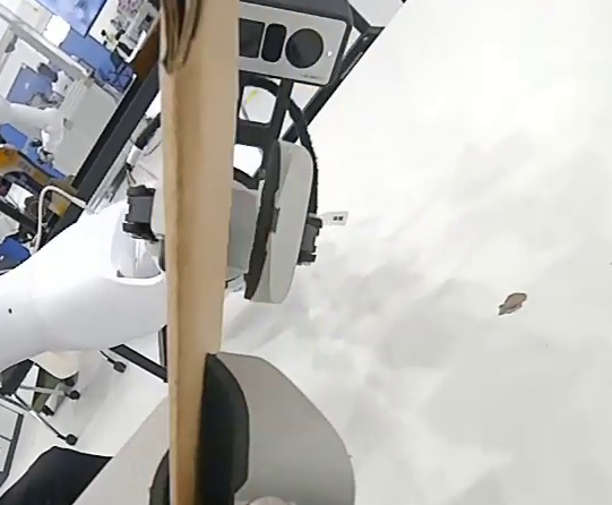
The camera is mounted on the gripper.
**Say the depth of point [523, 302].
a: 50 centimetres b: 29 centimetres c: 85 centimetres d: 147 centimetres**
b

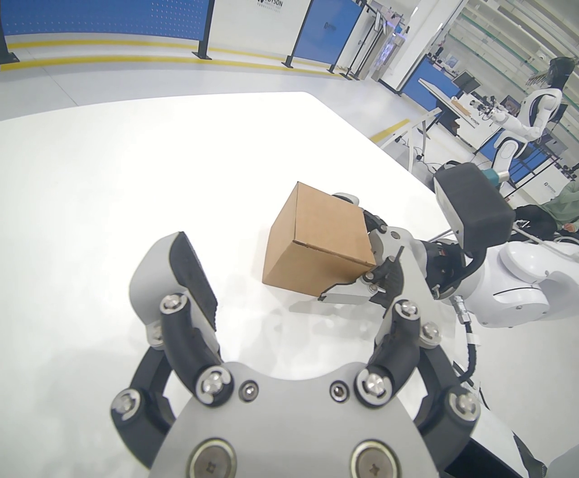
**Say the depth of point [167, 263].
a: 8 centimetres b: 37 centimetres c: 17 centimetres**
a

